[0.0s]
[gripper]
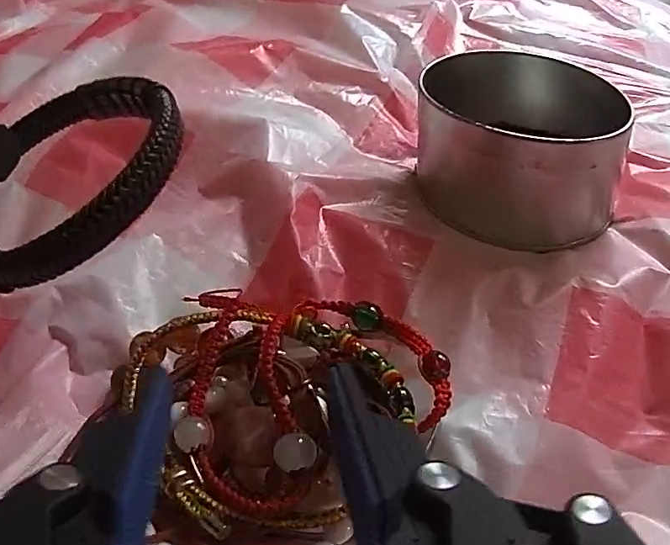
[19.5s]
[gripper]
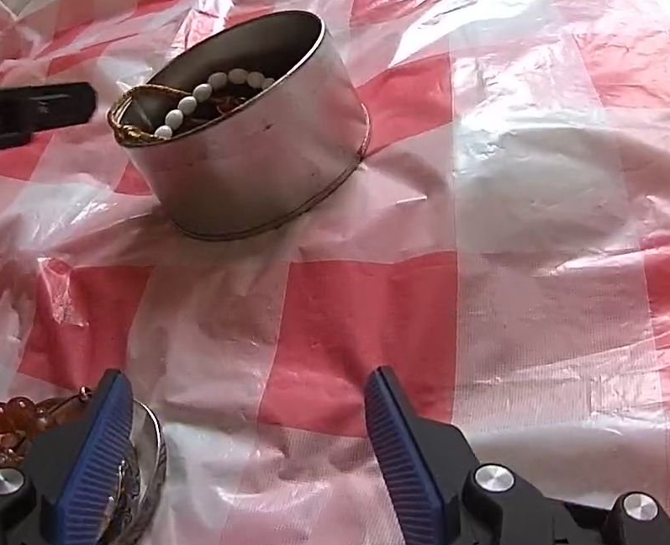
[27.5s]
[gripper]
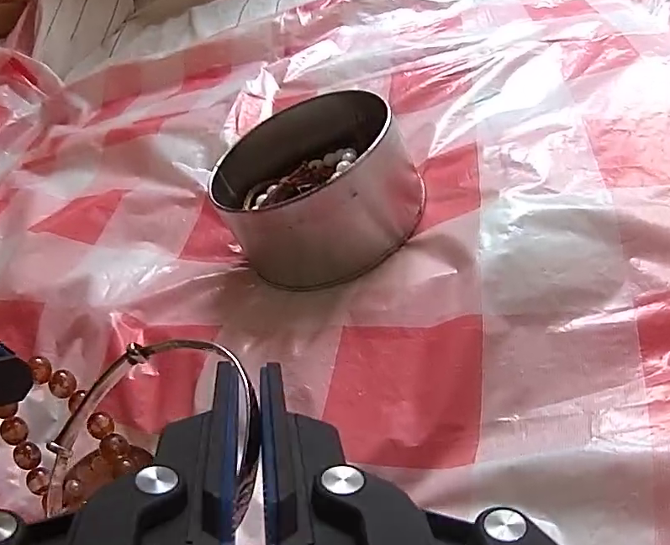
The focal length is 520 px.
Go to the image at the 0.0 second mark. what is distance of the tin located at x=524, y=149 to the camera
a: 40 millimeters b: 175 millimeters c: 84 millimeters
b
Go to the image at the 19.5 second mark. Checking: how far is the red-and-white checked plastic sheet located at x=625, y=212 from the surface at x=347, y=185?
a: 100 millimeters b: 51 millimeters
a
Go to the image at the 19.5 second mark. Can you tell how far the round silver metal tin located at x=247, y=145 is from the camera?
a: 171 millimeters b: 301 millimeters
a
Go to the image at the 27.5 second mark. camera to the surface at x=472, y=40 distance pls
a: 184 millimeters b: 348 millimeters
b
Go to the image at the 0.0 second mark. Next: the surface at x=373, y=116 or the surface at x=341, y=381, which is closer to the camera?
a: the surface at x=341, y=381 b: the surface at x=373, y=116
a
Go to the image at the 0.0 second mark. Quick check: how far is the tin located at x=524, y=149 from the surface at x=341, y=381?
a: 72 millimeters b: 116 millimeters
b
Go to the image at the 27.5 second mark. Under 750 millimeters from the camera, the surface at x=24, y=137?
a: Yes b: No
a
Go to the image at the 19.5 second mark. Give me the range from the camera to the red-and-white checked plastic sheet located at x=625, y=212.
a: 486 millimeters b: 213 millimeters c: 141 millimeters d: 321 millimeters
c
